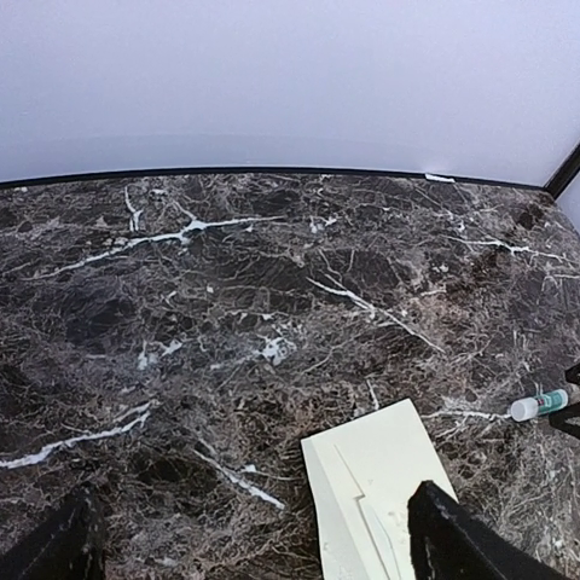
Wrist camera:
**Question:** Is the separation between the glue stick and the tool tip below 30 centimetres? Reply YES or NO.
**Answer:** NO

